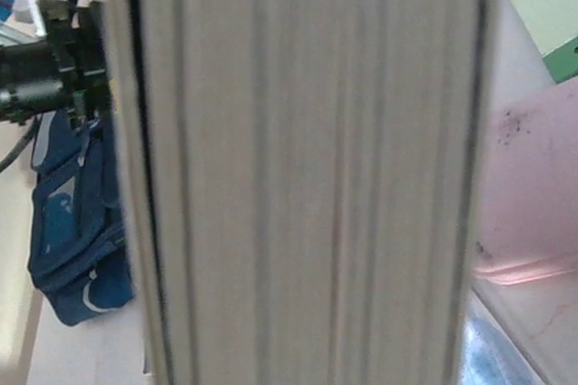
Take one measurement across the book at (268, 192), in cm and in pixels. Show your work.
Real size ≈ 3.2 cm
Endpoints: (124, 192), (471, 192)
Apparent size = 471 - 124 = 347 px
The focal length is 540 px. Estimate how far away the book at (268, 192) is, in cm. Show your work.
Depth = focal length * real size / apparent size = 540 * 3.2 / 347 = 5.0 cm
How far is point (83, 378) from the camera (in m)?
0.609
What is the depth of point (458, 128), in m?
0.049
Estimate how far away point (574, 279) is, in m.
0.267
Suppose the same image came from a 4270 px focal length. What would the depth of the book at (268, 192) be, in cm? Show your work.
Depth = focal length * real size / apparent size = 4270 * 3.2 / 347 = 39.4 cm
